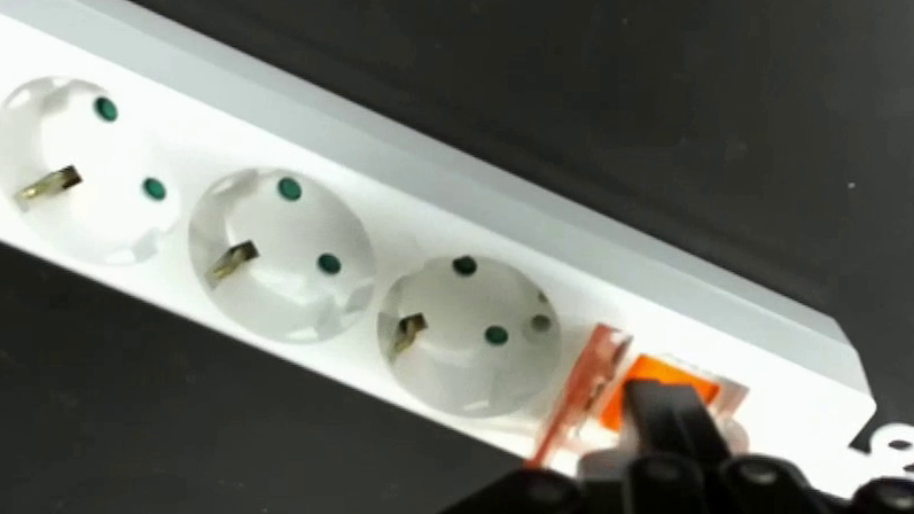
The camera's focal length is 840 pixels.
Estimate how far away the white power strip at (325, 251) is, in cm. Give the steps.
Actual size ≈ 5.8 cm
Endpoints: (280, 356), (382, 119)
Apparent size = √((382 - 280)² + (356 - 119)²) = 258 px
Distance = focal length · actual size / apparent size = 840 · 5.8 / 258 = 18.9 cm
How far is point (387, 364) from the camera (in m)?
0.189
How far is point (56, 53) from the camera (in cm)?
16.1
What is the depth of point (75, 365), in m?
0.244
